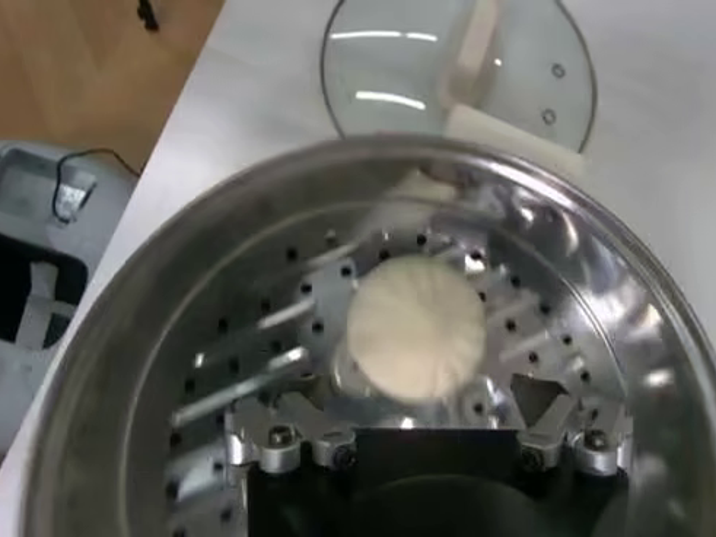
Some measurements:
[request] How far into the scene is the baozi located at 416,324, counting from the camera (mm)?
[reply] ~234 mm.
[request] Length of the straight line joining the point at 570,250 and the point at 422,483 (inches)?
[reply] ~6.4 in.
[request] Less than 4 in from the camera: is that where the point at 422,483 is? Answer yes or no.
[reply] No.
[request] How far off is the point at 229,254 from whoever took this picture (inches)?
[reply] ~10.7 in.
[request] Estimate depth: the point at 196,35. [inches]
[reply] ~50.2 in.
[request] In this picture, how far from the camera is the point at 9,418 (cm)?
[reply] ~86.7 cm.
